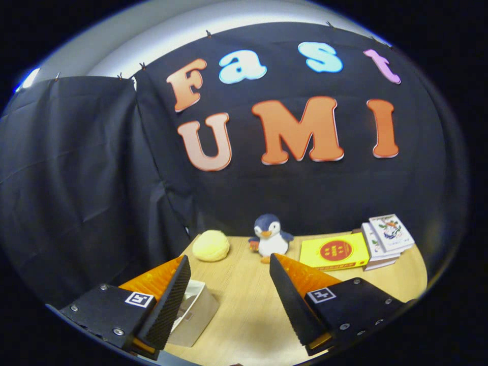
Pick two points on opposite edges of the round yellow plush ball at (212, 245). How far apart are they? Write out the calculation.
Physical size ≈ 15.4 cm
Edge pixels: (192, 245), (229, 245)
Size in the image = 229 - 192 = 37 px
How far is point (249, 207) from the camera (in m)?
0.878
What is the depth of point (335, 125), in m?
0.527
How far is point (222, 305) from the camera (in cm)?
43.3
